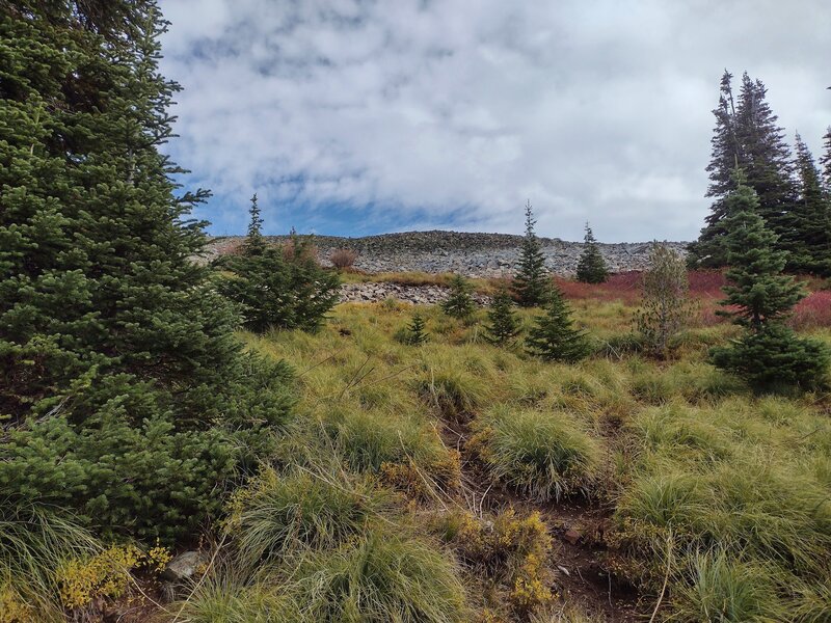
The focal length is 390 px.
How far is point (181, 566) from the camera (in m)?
2.393
